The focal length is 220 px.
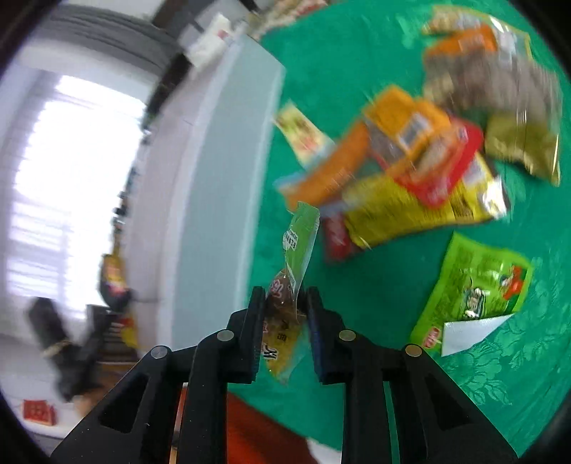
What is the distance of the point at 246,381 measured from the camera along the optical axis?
0.06 meters

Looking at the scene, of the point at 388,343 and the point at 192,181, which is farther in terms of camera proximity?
the point at 192,181

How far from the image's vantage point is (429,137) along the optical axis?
13.4 centimetres

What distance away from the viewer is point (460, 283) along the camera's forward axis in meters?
0.13

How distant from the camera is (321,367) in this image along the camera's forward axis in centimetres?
6.2

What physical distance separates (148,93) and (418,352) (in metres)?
1.99

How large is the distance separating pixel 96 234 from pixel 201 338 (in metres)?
1.79

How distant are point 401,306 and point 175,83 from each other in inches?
70.96

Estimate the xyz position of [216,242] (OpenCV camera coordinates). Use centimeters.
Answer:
(-8.2, 0.9, 26.7)

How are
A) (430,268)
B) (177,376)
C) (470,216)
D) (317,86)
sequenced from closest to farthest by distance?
(177,376) → (470,216) → (430,268) → (317,86)

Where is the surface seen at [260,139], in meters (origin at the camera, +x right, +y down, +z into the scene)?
(-0.033, -0.148, 0.315)

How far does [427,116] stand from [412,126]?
17 mm

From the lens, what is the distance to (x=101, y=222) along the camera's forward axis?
4.463ft

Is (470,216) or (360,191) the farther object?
(360,191)

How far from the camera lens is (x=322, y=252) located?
8.77 inches

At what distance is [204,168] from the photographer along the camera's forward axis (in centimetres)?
24.7

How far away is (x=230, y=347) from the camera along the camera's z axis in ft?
0.23
